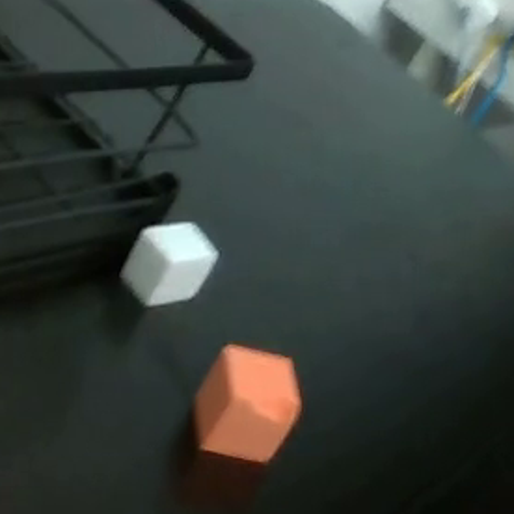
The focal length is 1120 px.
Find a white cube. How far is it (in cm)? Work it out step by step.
Position in the image: (166, 270)
Endpoints: (143, 304), (194, 223)
Size in pixels = sqrt((194 - 143)^2 + (304 - 223)^2) = 96 px
Real size ≈ 5.4 cm
Distance from the camera = focal length * real size / size in pixels = 1120 * 5.4 / 96 = 63.0 cm
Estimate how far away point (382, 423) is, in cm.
62.6
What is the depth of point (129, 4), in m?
0.938
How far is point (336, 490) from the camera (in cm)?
56.2
